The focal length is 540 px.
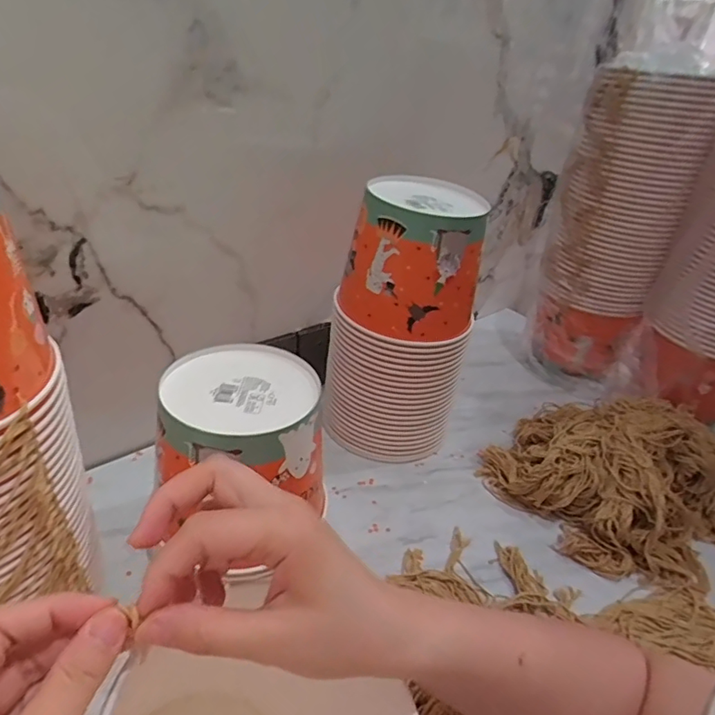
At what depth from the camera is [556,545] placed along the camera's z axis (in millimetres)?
567

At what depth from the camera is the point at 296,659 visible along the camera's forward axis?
24.3 centimetres

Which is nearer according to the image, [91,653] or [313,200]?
[91,653]

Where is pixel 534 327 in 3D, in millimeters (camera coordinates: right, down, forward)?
(289, -49, 871)

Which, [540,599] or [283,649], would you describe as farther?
[540,599]

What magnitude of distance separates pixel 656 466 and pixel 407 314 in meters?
0.329

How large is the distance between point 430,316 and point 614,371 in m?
0.436

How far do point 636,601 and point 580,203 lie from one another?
502 mm

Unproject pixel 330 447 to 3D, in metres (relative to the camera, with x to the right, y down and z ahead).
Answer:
(-0.033, 0.108, 0.647)

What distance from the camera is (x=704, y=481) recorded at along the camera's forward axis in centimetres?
61.3

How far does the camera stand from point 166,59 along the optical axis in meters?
0.445

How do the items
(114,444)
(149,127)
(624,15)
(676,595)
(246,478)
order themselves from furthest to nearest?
(624,15) > (114,444) > (676,595) > (149,127) > (246,478)

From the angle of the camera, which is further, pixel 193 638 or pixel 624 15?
pixel 624 15

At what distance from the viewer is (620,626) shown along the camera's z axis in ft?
1.610

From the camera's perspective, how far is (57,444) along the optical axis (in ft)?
1.179

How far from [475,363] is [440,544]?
36.7 centimetres

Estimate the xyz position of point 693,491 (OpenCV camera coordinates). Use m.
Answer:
(0.386, 0.154, 0.615)

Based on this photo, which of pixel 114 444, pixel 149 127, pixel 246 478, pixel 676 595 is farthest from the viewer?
pixel 114 444

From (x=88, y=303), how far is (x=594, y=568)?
0.567 meters

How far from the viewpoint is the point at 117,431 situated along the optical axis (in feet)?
2.085

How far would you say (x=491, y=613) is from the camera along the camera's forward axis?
1.077 ft

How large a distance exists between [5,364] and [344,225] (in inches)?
15.88

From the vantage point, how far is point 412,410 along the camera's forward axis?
25.40 inches
